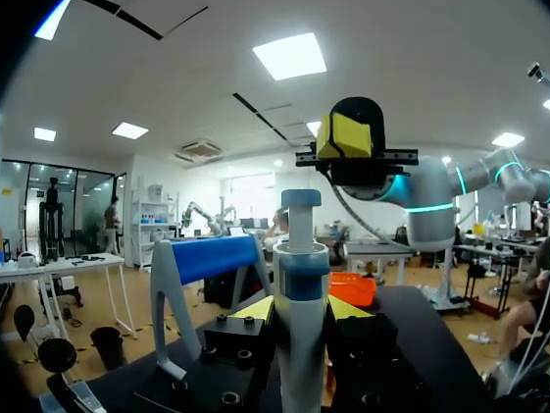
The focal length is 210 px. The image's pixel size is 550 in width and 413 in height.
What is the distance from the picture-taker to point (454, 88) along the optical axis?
4.905 ft

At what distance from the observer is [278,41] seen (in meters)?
1.41

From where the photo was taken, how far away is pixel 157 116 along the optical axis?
262.1 centimetres

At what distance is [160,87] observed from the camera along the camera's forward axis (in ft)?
6.46

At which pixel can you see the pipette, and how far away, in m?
(300, 337), 0.085 m

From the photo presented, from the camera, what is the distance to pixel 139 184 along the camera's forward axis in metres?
4.08

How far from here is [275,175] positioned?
6035 mm

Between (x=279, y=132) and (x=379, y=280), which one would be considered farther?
(x=279, y=132)

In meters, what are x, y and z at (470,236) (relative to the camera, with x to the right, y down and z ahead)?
(4.683, 0.657, 3.345)

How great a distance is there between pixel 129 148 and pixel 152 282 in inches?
184.96

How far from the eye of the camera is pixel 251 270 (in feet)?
4.91

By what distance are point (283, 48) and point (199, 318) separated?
2.83 metres

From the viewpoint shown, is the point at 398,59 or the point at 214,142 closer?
the point at 398,59

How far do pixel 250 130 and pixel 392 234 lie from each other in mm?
4106

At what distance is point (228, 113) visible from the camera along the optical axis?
285.9cm

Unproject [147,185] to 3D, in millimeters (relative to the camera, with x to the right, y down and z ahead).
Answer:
(-3053, -530, 4289)

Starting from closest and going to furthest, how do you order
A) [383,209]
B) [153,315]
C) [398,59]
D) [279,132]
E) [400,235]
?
[153,315] → [398,59] → [279,132] → [400,235] → [383,209]

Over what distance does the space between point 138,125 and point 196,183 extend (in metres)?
3.08
